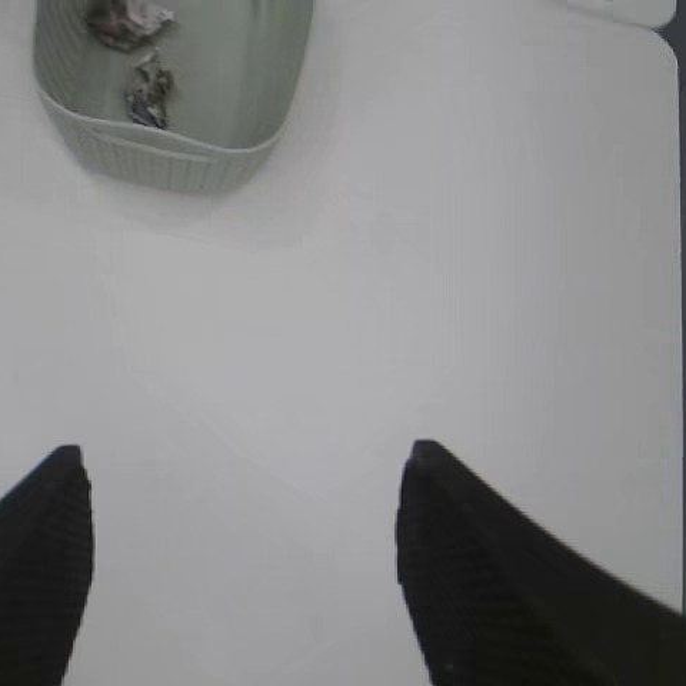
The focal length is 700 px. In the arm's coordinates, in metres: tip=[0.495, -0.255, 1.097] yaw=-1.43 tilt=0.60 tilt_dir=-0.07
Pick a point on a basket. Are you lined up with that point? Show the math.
Basket: at (165, 143)
Where the gripper would land if it went straight down: (160, 439)
Error right in the image: about -0.002 m
Error up in the image: about 0.164 m
Image right, in the arm's axes = (cos(yaw), sin(yaw)) = (cos(-1.43), sin(-1.43)) = (0.140, -0.990)
Image up, in the arm's axes = (-sin(yaw), cos(yaw)) = (0.990, 0.140)
Move = error right * image right + error up * image up = -0.002 * (0.140, -0.990) + 0.164 * (0.990, 0.140) = (0.162, 0.025) m
Target = tip + move = (0.495, -0.255) + (0.162, 0.025) = (0.657, -0.230) m
Distance to move = sqrt(0.162^2 + 0.025^2) = 0.164 m
Lined up (within 0.02 m)? 0.164 >= 0.02, so no
